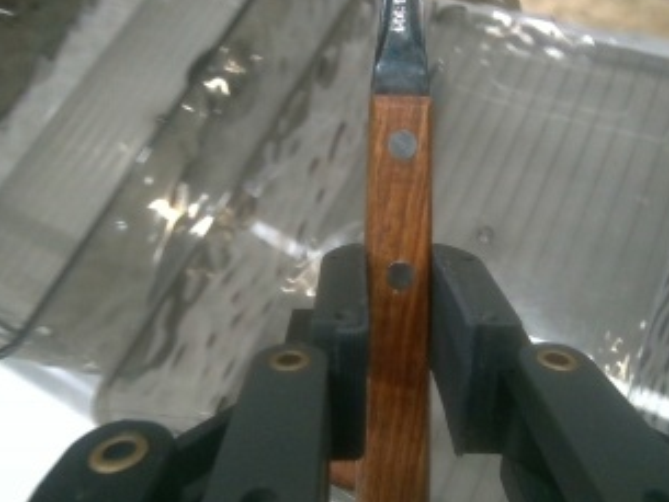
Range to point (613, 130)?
22.5 centimetres

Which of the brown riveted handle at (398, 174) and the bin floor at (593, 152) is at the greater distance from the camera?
the bin floor

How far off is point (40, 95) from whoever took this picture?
30.7 centimetres

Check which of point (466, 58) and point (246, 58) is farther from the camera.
point (466, 58)

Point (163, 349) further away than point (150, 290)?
no

